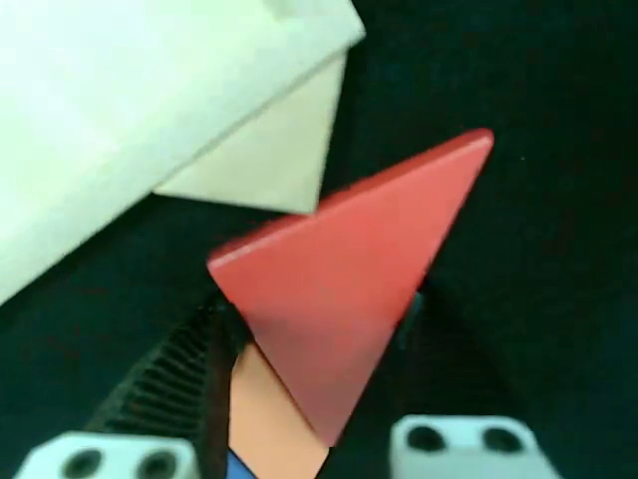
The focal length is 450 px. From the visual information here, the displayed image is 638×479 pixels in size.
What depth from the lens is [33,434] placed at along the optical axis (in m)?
0.140

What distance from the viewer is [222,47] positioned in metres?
0.094

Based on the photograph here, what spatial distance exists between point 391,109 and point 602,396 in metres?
0.118

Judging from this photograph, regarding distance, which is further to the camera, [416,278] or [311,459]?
[311,459]

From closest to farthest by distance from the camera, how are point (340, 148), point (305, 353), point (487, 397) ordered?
point (487, 397) < point (340, 148) < point (305, 353)

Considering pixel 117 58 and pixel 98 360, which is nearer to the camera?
pixel 117 58

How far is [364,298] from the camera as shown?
0.404 feet

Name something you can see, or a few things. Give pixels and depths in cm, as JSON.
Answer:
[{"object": "tray", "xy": [151, 90], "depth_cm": 9.8}, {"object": "red triangle", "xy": [349, 280], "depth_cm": 12.0}]

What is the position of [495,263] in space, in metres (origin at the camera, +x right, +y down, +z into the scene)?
(0.049, 0.008, 0.123)

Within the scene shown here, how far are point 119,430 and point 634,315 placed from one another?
139 mm

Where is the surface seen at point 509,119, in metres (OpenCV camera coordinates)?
(0.046, -0.026, 0.106)

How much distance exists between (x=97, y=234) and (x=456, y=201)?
90 mm

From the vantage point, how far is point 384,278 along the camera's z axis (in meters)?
0.121

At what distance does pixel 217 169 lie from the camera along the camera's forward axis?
0.346ft

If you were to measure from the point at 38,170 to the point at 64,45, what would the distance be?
2.9 cm

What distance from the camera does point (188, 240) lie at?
0.379 ft

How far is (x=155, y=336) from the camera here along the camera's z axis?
127 millimetres

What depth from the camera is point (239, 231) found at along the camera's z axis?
11.5 cm
